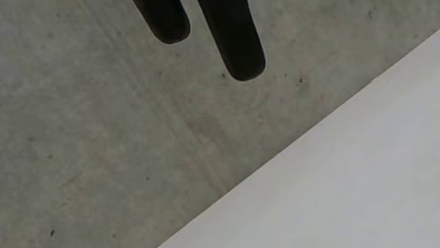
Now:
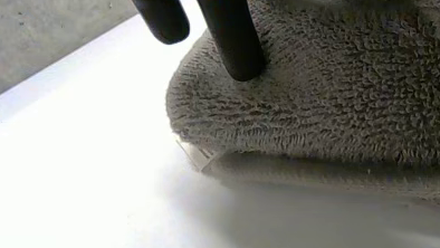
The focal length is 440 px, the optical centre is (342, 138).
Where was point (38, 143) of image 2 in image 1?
[346, 199]
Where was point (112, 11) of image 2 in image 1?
[316, 111]
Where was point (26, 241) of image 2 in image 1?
[414, 246]
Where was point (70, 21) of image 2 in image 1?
[290, 120]
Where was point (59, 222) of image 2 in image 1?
[432, 234]
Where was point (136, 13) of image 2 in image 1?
[332, 111]
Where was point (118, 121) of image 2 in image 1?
[415, 178]
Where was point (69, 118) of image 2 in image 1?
[359, 182]
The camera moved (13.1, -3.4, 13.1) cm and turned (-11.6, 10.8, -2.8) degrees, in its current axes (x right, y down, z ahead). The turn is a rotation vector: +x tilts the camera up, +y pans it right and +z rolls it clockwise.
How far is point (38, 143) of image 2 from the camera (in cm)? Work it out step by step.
Same point in image 1: (346, 199)
Lens distortion: small
Without the rotation = (346, 199) rotated by (11.6, -10.8, 2.8) degrees = (261, 108)
Disparity in x = 261 − 38 = 223 px
Pixels from centre = 261 − 342 = -81 px
Depth = (focal length × move right − pixels from centre × move ahead) ÷ disparity = (440 × 13.1 − (-81) × 13.1) ÷ 223 = (5764 − (-1061.1)) ÷ 223 = 6825.1 ÷ 223 = 30.6 cm
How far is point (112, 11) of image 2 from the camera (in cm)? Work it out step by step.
Same point in image 1: (316, 111)
Lens distortion: small
Without the rotation = (316, 111) rotated by (11.6, -10.8, 2.8) degrees = (232, 13)
Disparity in x = 232 − 112 = 120 px
Pixels from centre = 232 − 342 = -110 px
Depth = (focal length × move right − pixels from centre × move ahead) ÷ disparity = (440 × 13.1 − (-110) × 13.1) ÷ 120 = (5764 − (-1441)) ÷ 120 = 7205 ÷ 120 = 60.0 cm
